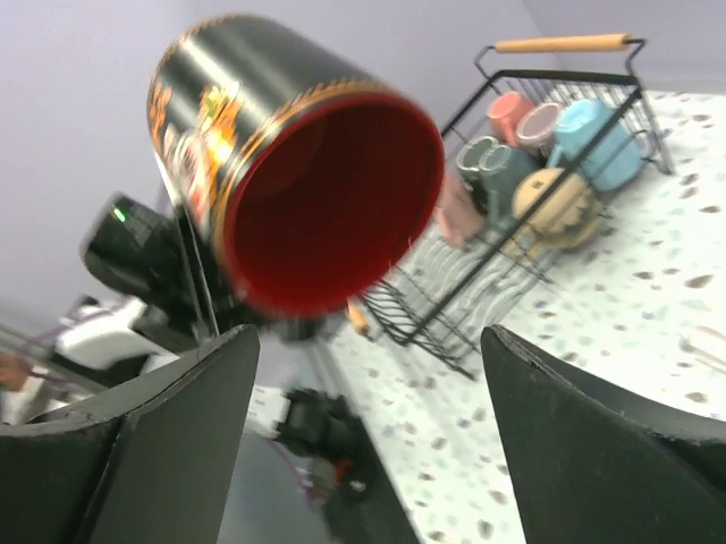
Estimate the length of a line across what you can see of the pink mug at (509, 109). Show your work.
True size ≈ 7.3 cm
Edge pixels: (500, 137), (516, 93)
Size in the image = √((516 − 500)² + (137 − 93)²) = 47 px
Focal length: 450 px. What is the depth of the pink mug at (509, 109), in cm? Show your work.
Distance from the camera = focal length × true size ÷ size in the image = 450 × 7.3 ÷ 47 = 69.9 cm
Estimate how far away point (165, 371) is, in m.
0.099
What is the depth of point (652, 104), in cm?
67.6
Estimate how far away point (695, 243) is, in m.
0.517
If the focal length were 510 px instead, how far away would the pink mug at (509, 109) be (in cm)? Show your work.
Distance from the camera = focal length × true size ÷ size in the image = 510 × 7.3 ÷ 47 = 79.2 cm
